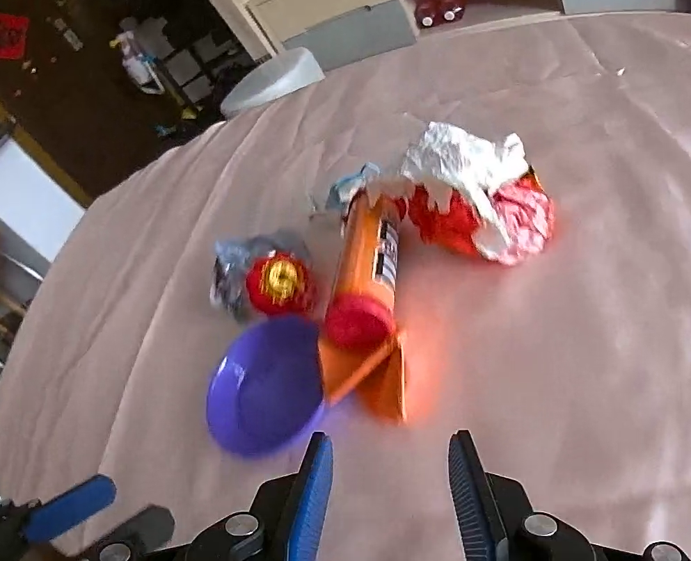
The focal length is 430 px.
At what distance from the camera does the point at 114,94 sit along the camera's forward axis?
6.517 ft

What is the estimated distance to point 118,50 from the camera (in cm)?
179.2

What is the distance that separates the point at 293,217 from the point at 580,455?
0.788 ft

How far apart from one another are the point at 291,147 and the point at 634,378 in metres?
0.34

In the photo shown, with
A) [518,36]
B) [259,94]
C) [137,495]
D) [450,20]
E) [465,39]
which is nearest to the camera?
[137,495]

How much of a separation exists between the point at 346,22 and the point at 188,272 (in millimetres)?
1322

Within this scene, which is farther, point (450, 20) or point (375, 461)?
point (450, 20)

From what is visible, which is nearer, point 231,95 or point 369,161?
point 369,161

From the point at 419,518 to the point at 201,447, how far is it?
5.14 inches

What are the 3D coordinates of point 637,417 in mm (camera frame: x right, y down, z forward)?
(106, 47, 124)

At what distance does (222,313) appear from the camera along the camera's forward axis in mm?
275

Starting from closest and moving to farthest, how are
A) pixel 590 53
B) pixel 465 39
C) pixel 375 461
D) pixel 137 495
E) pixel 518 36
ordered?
pixel 375 461
pixel 137 495
pixel 590 53
pixel 518 36
pixel 465 39

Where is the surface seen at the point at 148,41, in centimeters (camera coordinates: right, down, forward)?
(-102.6, -126.0, 179.4)

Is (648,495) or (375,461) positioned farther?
(375,461)

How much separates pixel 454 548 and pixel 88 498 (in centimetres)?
18.4

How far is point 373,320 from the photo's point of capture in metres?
0.17

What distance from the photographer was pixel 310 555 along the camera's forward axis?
0.07 metres

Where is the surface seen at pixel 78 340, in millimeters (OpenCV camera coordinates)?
(-278, 52, 379)

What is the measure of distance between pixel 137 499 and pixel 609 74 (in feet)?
1.44

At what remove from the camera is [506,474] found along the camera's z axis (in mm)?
136

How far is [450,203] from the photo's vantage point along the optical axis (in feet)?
0.58

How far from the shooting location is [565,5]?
1037 millimetres

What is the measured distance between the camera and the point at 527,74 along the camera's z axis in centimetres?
29.8
